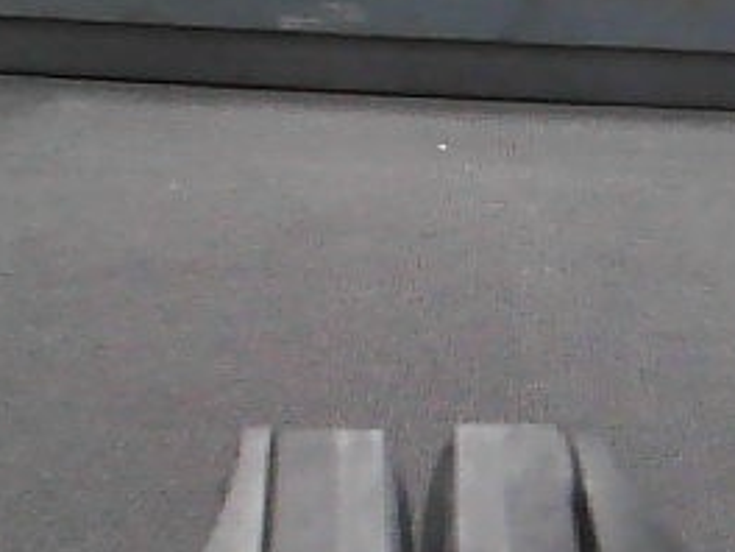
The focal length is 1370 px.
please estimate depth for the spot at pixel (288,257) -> ~650 millimeters.
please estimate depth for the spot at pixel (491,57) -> ~926 millimeters.
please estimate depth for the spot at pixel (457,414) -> ~513 millimeters.
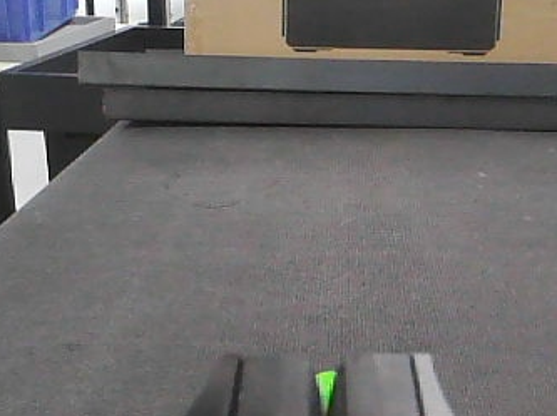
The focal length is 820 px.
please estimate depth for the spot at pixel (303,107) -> ~937 millimeters.
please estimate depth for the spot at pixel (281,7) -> ~945 millimeters.
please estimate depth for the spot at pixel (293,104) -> ~937 millimeters.
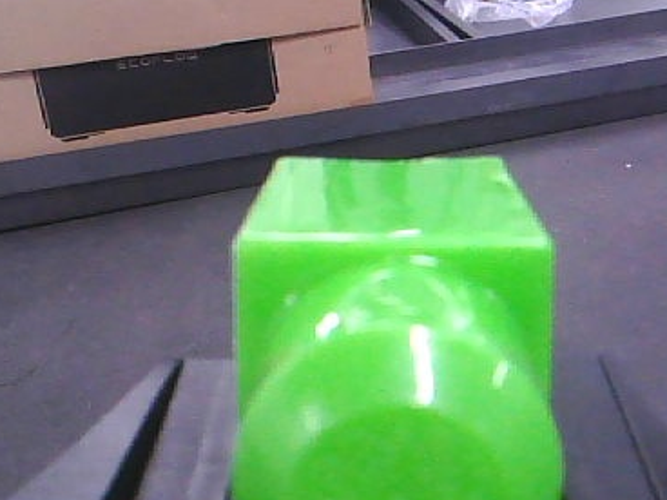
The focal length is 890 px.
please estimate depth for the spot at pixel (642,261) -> ~819 millimeters.
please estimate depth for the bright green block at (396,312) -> ~86 millimeters.
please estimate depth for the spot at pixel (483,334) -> ~87 millimeters.
